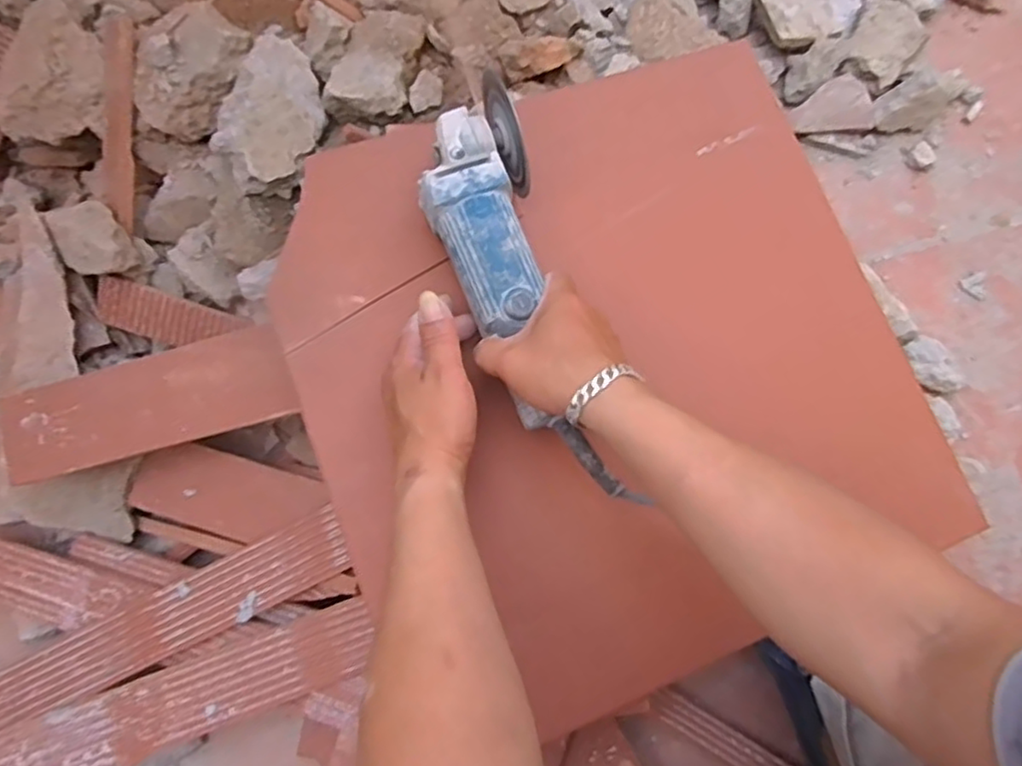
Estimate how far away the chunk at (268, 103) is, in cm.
57.5
